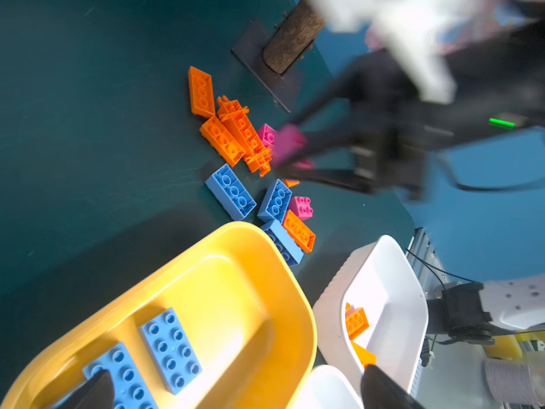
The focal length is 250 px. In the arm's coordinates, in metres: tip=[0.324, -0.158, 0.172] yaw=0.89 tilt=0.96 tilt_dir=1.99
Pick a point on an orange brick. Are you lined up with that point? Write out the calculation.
Orange brick: pixel (199, 78)
Where the gripper would land if it went straight down: (136, 355)
Error right in the picture ≈ 0.038 m
Error up in the picture ≈ 0.323 m
Picture right, in the arm's axes = (cos(yaw), sin(yaw)) = (cos(0.89), sin(0.89)) = (0.629, 0.777)
Picture up, in the arm's axes = (-sin(yaw), cos(yaw)) = (-0.777, 0.629)
Move = error right × picture right + error up × picture up = 0.038 × (0.629, 0.777) + 0.323 × (-0.777, 0.629) = (-0.227, 0.233) m
Target = tip + move = (0.324, -0.158) + (-0.227, 0.233) = (0.097, 0.075) m
Length of the move = √((-0.227)² + 0.233²) = 0.325 m
Lined up (within 0.02 m)? 0.325 ≥ 0.02, so no
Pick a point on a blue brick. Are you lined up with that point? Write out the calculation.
Blue brick: pixel (162, 333)
Where the gripper would land if it went straight down: (136, 355)
Error right in the picture ≈ 0.017 m
Error up in the picture ≈ 0.017 m
Picture right, in the arm's axes = (cos(yaw), sin(yaw)) = (cos(0.89), sin(0.89)) = (0.629, 0.777)
Picture up, in the arm's axes = (-sin(yaw), cos(yaw)) = (-0.777, 0.629)
Move = error right × picture right + error up × picture up = 0.017 × (0.629, 0.777) + 0.017 × (-0.777, 0.629) = (-0.003, 0.024) m
Target = tip + move = (0.324, -0.158) + (-0.003, 0.024) = (0.321, -0.134) m
Length of the move = √((-0.003)² + 0.024²) = 0.024 m
Lined up (within 0.02 m)? 0.024 ≥ 0.02, so no
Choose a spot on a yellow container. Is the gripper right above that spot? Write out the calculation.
Yellow container: pixel (230, 289)
Where the gripper would land if it went straight down: (136, 355)
Error right in the picture ≈ 0.099 m
Error up in the picture ≈ 0.062 m
Picture right, in the arm's axes = (cos(yaw), sin(yaw)) = (cos(0.89), sin(0.89)) = (0.629, 0.777)
Picture up, in the arm's axes = (-sin(yaw), cos(yaw)) = (-0.777, 0.629)
Move = error right × picture right + error up × picture up = 0.099 × (0.629, 0.777) + 0.062 × (-0.777, 0.629) = (0.014, 0.116) m
Target = tip + move = (0.324, -0.158) + (0.014, 0.116) = (0.338, -0.042) m
Length of the move = √(0.014² + 0.116²) = 0.117 m
Lined up (within 0.02 m)? 0.117 ≥ 0.02, so no
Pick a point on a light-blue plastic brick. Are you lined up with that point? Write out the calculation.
Light-blue plastic brick: pixel (286, 245)
Where the gripper would land if it went straight down: (136, 355)
Error right in the picture ≈ 0.169 m
Error up in the picture ≈ 0.117 m
Picture right, in the arm's axes = (cos(yaw), sin(yaw)) = (cos(0.89), sin(0.89)) = (0.629, 0.777)
Picture up, in the arm's axes = (-sin(yaw), cos(yaw)) = (-0.777, 0.629)
Move = error right × picture right + error up × picture up = 0.169 × (0.629, 0.777) + 0.117 × (-0.777, 0.629) = (0.015, 0.205) m
Target = tip + move = (0.324, -0.158) + (0.015, 0.205) = (0.339, 0.047) m
Length of the move = √(0.015² + 0.205²) = 0.206 m
Lined up (within 0.02 m)? 0.206 ≥ 0.02, so no
